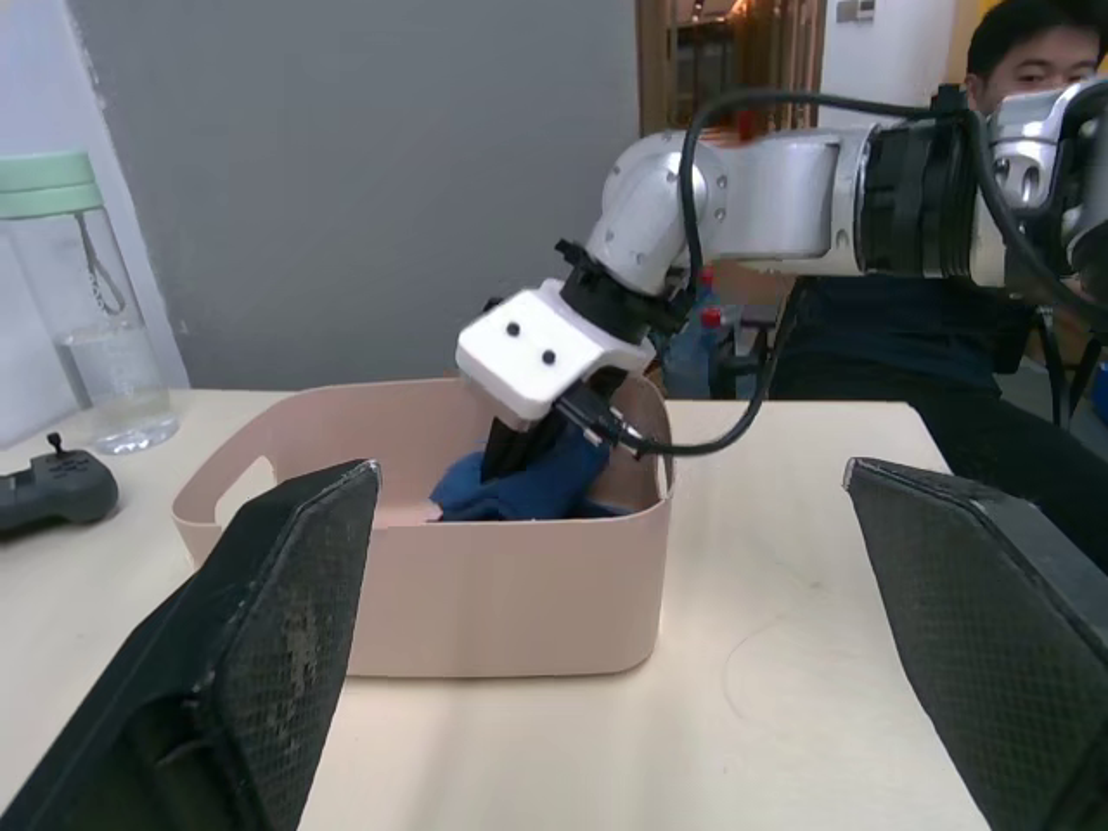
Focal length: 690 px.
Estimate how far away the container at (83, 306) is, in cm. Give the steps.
True size: about 25.0 cm
Endpoints: (30, 157), (134, 451)
Size in the image = sqrt((134 - 30)^2 + (451 - 157)^2) = 312 px
Distance from the camera = focal length * true size / size in the image = 690 * 25.0 / 312 = 55.3 cm
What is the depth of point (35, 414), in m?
0.666
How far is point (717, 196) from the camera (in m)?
0.303
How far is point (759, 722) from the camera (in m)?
0.296
